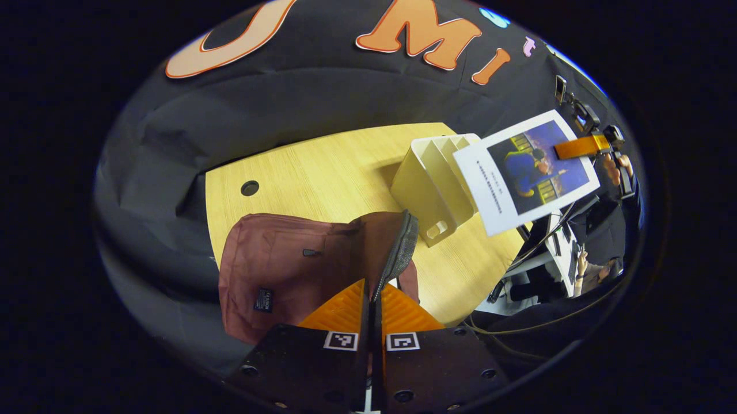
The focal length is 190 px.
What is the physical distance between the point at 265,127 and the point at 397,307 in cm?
54.4

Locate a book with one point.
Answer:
(524, 172)

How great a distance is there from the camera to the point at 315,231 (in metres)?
0.351

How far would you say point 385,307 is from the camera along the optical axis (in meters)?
0.093

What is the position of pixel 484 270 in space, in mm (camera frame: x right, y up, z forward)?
(370, -207, 469)

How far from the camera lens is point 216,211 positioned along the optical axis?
0.393 metres

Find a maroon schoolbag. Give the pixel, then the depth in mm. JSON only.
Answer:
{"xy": [276, 270], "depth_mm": 299}

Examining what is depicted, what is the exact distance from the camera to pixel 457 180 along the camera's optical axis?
0.412 m

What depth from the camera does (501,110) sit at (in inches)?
32.65

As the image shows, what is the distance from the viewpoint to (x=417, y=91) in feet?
1.613

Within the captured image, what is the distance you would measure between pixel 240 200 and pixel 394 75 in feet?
1.946

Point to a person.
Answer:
(599, 270)

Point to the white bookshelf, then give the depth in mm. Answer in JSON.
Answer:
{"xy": [426, 190], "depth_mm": 409}

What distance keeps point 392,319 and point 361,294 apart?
0.032 meters

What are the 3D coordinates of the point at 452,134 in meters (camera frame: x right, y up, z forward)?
(0.480, 0.498, 0.866)

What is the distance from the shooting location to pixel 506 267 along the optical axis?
492 mm

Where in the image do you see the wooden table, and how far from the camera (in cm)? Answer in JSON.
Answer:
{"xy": [322, 172], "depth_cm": 53.5}

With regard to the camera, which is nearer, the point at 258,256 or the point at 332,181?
the point at 258,256

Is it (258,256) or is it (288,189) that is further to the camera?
(288,189)

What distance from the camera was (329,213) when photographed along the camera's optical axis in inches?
18.50

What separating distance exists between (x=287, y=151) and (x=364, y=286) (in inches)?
23.03

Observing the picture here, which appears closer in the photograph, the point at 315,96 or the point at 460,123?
the point at 315,96
